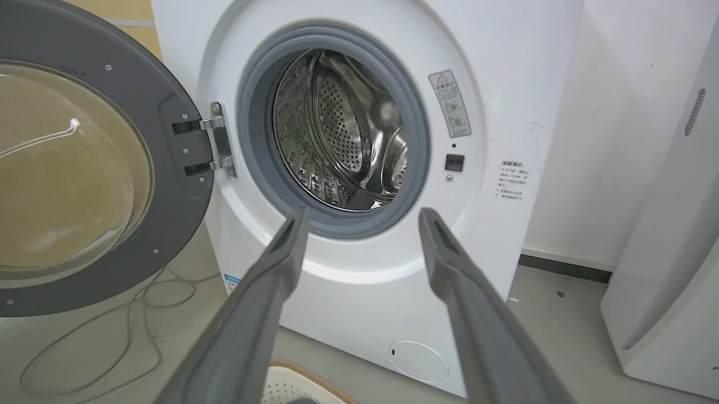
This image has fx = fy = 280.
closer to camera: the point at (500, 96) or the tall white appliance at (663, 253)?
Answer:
The point at (500, 96).
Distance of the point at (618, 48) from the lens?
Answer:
0.59 m.
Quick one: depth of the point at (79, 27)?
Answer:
0.34 m.
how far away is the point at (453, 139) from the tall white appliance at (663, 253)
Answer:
0.50 m.
